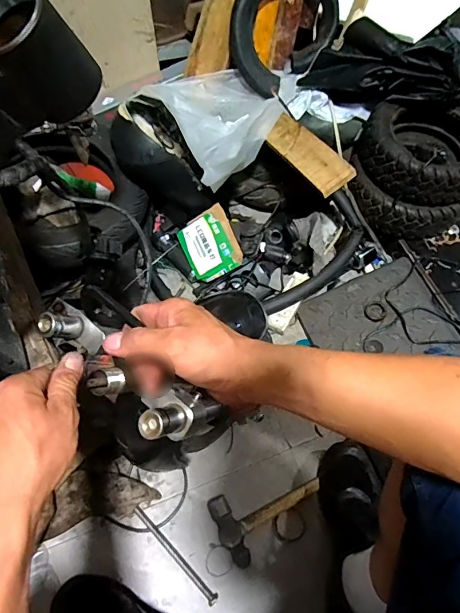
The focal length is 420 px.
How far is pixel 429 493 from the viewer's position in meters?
0.365

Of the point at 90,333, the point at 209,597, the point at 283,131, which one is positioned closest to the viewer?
the point at 90,333

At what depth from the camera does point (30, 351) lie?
1.430 feet

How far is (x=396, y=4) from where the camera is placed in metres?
0.866

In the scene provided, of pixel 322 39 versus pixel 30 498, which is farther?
pixel 322 39

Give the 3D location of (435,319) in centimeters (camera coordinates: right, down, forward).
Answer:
(40.2, 2.5, 81.8)

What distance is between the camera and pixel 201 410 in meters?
0.434

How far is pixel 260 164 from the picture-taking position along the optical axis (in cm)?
94.3

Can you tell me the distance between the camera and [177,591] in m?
0.662

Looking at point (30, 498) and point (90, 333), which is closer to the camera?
point (30, 498)

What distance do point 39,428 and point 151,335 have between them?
0.352 ft

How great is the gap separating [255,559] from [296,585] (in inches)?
2.89

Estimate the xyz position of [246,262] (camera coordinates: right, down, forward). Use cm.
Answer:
(3.4, -9.2, 86.5)

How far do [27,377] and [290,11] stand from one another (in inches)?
35.99

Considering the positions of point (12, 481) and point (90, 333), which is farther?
point (90, 333)

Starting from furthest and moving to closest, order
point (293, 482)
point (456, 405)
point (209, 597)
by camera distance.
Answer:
1. point (293, 482)
2. point (209, 597)
3. point (456, 405)

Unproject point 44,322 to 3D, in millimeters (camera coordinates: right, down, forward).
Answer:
(-199, 17, 448)

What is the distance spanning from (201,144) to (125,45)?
0.304m

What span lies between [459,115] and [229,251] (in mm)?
545

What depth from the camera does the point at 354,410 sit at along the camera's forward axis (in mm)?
309

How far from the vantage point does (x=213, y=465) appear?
737 mm

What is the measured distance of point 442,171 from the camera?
0.757m

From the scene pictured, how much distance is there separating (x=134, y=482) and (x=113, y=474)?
0.041m
